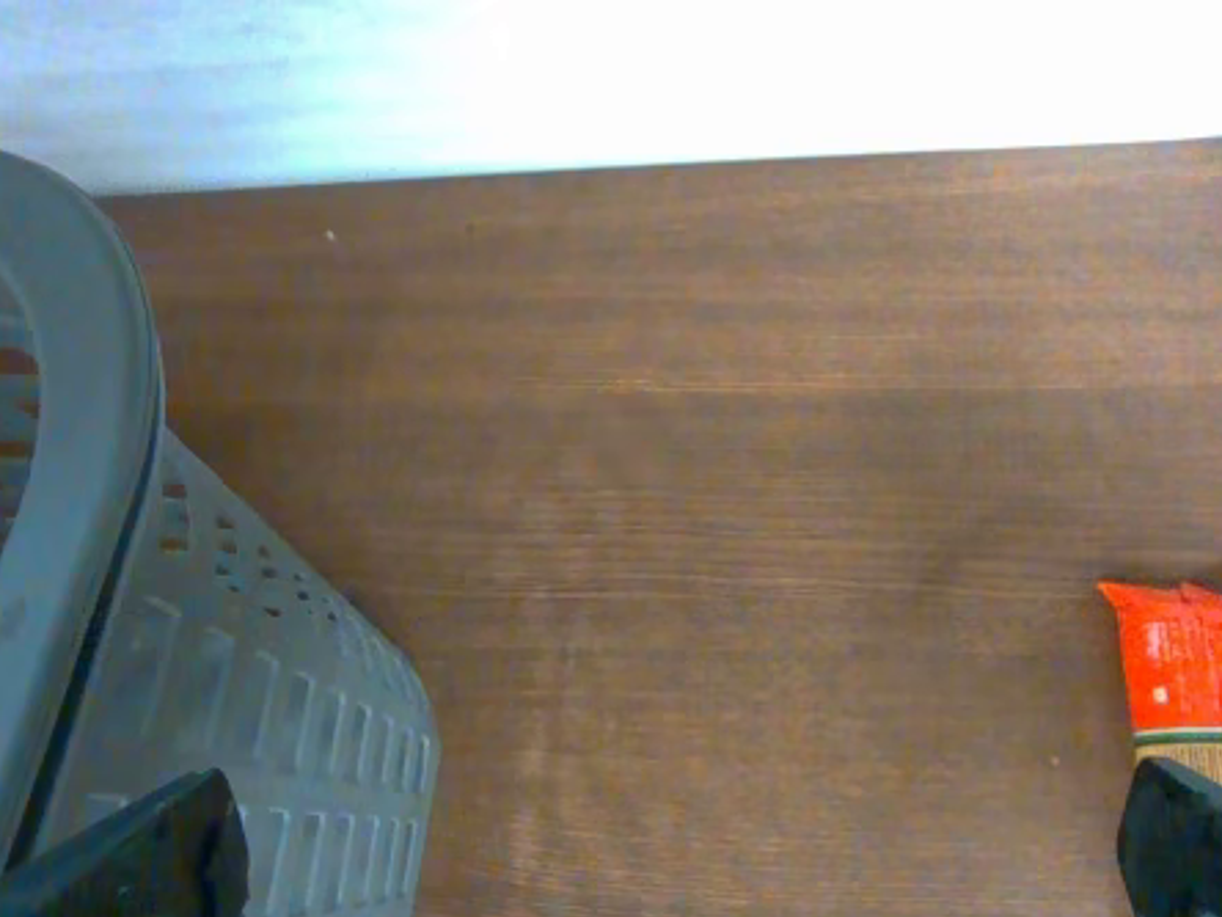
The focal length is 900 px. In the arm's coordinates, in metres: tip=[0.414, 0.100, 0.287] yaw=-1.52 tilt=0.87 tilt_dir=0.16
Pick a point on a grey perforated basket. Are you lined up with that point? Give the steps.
Grey perforated basket: at (83, 643)
Spot straight below the gripper: (778, 867)
Error right in the image ≈ -0.099 m
Error up in the image ≈ 0.027 m
Image right, in the arm's axes = (cos(yaw), sin(yaw)) = (cos(-1.52), sin(-1.52)) = (0.051, -0.999)
Image up, in the arm's axes = (-sin(yaw), cos(yaw)) = (0.999, 0.051)
Move = error right * image right + error up * image up = -0.099 * (0.051, -0.999) + 0.027 * (0.999, 0.051) = (0.022, 0.100) m
Target = tip + move = (0.414, 0.100) + (0.022, 0.100) = (0.436, 0.200) m
Length of the move = sqrt(0.022^2 + 0.100^2) = 0.102 m
Lined up (within 0.02 m)? 0.102 >= 0.02, so no
